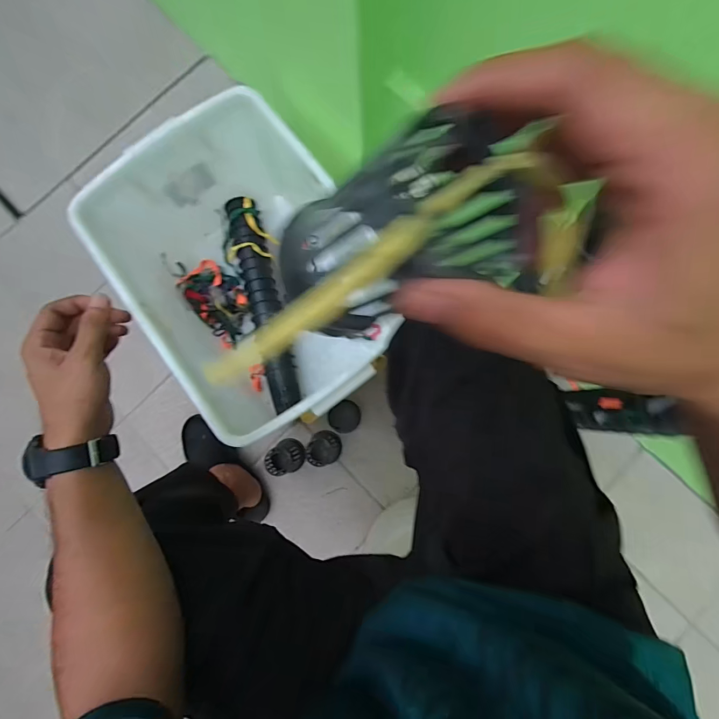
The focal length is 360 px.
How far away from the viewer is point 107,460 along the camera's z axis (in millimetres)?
320

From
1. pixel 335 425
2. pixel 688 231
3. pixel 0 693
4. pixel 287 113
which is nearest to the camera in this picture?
pixel 688 231

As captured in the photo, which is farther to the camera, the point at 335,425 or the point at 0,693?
the point at 0,693

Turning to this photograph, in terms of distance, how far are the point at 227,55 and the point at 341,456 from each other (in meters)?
1.41

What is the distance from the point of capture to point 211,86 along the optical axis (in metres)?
0.91

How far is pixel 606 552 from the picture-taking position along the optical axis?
0.34 metres

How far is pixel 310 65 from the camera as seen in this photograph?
1398 mm

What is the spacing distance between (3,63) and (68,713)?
55.30 inches

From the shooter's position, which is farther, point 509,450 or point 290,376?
point 290,376

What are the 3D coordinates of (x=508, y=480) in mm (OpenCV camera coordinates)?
(130, 106, 318)

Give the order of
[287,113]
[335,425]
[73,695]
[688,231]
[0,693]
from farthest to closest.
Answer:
[287,113], [0,693], [335,425], [73,695], [688,231]

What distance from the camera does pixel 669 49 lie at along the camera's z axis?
19.16 inches

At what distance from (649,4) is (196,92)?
891 millimetres

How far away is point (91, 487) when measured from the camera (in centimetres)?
30.0

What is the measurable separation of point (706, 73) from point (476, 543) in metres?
0.65

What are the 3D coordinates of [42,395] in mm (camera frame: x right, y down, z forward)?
(-256, 29, 294)

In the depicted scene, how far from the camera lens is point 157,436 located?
0.77 metres

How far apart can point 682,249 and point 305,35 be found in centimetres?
171.8

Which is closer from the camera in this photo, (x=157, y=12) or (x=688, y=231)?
(x=688, y=231)

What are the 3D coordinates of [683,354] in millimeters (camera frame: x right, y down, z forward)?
(104, -1, 117)

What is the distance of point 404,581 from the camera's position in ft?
1.20

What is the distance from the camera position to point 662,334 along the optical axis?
0.369ft

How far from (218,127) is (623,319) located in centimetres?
75.7
